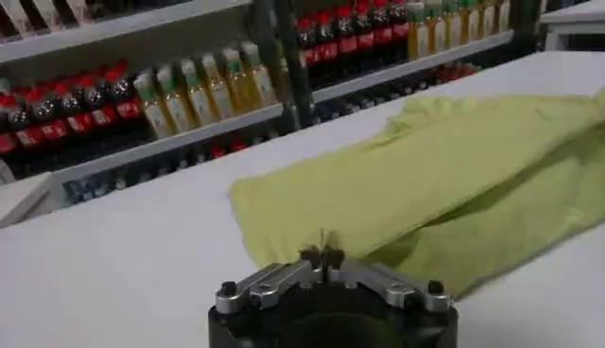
Which of the surface at (51, 187) or the T-shirt at (425, 170) is the shorter distance from the camera? Answer: The T-shirt at (425, 170).
i need the depth for the surface at (93, 23)
(in cm) Answer: Around 88.5 cm.
What is the true 3D distance from the surface at (405, 159) to the T-shirt at (425, 170), in cm? Answer: Around 4.2 cm.
Tell me the distance from the viewpoint to the surface at (574, 73). (in cm) Answer: Around 56.4 cm.
Give the 3D distance separating the surface at (517, 198) and the surface at (36, 56). (in cm) Answer: Around 146.5 cm.
The surface at (36, 56) is further than the surface at (517, 198) by how much, in cm? Answer: Around 80.0 cm.
Say the depth of the surface at (164, 70). (in cm) Answer: Around 101.2 cm.
